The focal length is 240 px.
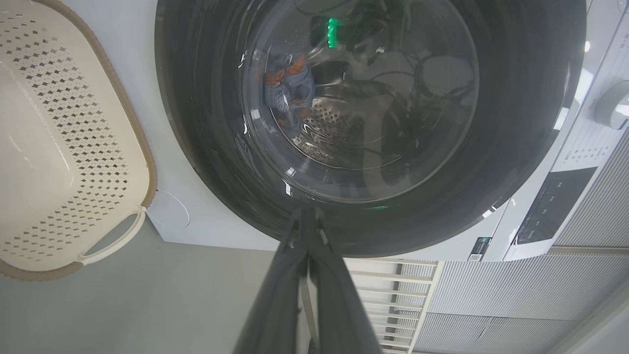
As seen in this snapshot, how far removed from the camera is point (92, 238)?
11.79 inches

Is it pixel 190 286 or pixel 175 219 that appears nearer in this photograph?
pixel 175 219

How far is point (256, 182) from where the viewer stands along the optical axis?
35.0 cm

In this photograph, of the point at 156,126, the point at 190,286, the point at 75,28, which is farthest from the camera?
the point at 190,286

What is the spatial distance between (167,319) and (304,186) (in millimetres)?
486

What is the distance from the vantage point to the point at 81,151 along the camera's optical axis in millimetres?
344

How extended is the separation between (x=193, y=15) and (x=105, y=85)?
0.570 ft

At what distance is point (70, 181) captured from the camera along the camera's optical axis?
0.348 m

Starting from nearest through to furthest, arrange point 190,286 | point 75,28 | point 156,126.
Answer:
point 75,28
point 156,126
point 190,286

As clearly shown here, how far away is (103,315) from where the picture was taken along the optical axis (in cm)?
39.7

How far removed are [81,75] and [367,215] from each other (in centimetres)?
42.9

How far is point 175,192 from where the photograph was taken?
0.419m

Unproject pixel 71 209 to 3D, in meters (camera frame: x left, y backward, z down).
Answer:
(0.357, -0.334, 0.058)

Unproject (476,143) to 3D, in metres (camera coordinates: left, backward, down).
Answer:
(-0.192, -0.285, -0.031)

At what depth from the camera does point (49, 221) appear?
310 millimetres

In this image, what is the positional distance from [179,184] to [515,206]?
52.5cm

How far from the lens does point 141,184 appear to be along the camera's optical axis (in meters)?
0.359

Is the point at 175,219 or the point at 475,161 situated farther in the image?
the point at 175,219

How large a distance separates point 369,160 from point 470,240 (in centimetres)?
21.1

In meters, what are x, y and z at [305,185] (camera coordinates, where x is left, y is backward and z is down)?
(0.016, -0.389, 0.025)

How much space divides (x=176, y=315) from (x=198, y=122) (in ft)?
1.773

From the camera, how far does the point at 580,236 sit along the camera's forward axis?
1.986ft
